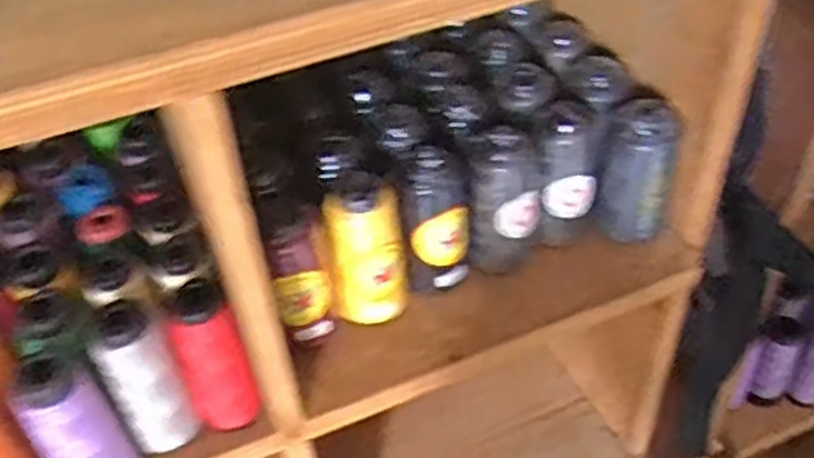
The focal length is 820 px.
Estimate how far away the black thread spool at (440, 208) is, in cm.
57.6
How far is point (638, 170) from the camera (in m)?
0.572
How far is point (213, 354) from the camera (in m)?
0.480
